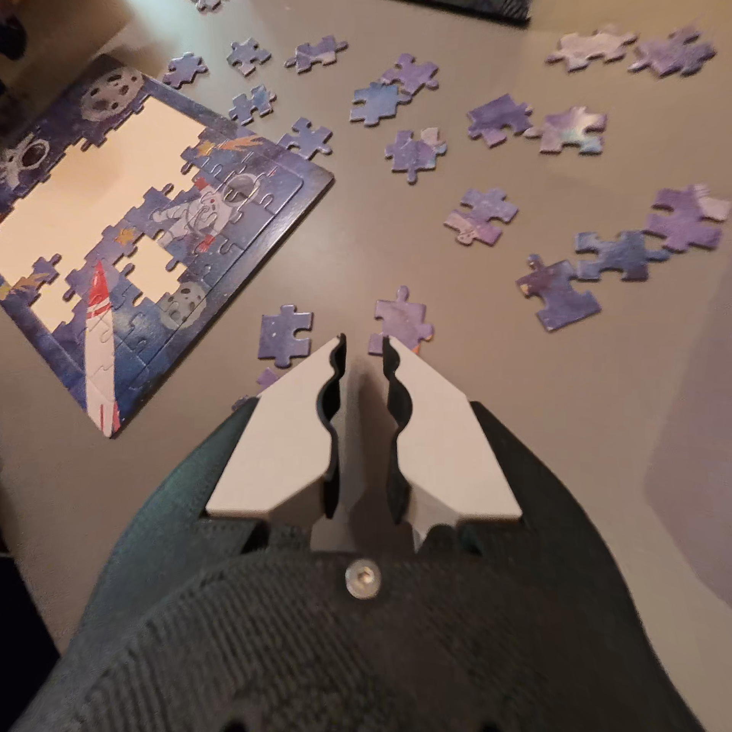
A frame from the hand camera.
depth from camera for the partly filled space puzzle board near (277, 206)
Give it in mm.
206 mm.
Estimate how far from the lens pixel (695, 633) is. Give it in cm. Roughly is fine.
12 cm.
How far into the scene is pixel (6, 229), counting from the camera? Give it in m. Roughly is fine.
0.25 m.
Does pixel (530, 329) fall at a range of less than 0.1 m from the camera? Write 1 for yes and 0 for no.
0
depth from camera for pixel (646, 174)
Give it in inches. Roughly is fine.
6 in.
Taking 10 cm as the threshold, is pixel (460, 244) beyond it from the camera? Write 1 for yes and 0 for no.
1
